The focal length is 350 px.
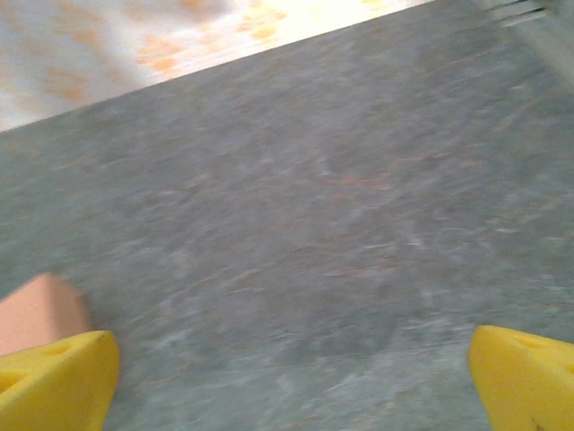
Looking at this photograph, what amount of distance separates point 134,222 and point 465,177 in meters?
0.295

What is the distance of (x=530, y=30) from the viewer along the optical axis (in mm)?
383

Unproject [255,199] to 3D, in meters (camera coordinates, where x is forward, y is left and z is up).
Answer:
(0.312, 0.032, 0.011)

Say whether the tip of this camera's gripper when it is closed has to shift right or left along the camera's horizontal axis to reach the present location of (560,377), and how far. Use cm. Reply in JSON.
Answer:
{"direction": "right", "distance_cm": 5.0}

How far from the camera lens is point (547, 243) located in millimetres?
225

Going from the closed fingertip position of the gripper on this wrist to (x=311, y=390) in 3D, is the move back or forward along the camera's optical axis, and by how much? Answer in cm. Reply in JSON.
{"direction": "forward", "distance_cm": 11.6}

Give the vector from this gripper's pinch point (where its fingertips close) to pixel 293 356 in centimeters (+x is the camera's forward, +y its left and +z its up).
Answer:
(13.0, -0.2, -5.7)

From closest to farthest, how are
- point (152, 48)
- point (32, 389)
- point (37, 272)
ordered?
point (32, 389) → point (37, 272) → point (152, 48)

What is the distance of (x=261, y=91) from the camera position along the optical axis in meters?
0.412

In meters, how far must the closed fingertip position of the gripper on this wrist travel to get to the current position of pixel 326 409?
0.135

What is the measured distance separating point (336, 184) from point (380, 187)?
3.7cm

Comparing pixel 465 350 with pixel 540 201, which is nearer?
pixel 465 350

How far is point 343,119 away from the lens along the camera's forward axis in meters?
0.346

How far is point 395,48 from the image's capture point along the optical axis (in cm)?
39.6

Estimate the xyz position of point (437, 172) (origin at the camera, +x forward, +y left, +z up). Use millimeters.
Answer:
(281, -118, 32)

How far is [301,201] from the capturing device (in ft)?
0.977

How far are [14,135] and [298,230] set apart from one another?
48.4 cm

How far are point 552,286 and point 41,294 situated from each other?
1.126ft

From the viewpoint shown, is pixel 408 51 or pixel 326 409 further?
pixel 408 51

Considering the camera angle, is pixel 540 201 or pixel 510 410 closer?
pixel 510 410

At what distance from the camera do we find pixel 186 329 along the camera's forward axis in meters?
0.254

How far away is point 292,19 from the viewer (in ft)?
1.453

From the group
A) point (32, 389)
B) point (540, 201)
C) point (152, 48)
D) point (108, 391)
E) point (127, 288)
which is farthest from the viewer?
point (152, 48)

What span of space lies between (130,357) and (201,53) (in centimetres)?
38.2

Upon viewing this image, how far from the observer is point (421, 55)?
0.377 m

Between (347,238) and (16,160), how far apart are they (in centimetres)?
46.1

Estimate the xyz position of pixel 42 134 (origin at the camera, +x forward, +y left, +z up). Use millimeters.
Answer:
(487, 348, 110)
